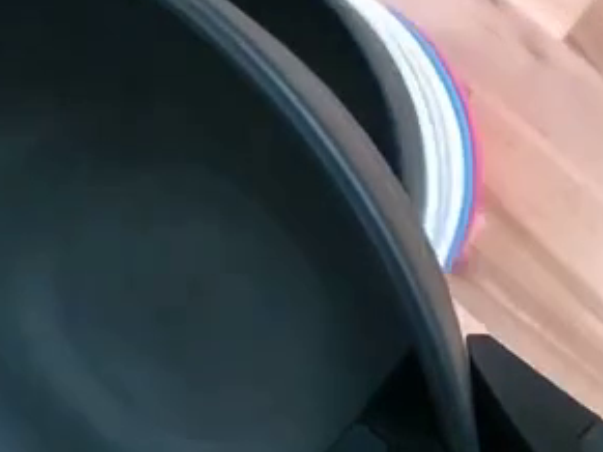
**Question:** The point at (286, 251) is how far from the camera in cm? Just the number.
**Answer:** 11.7

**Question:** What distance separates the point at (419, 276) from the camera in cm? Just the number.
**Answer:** 7.2

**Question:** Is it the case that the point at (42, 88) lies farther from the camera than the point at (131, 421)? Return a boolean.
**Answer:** false

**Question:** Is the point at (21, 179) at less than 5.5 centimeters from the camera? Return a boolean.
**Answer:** false

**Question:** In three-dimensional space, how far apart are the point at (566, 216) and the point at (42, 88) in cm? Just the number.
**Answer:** 26.1

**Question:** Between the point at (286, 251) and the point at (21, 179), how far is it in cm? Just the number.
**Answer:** 5.2

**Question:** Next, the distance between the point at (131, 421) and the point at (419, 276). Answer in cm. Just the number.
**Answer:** 9.0

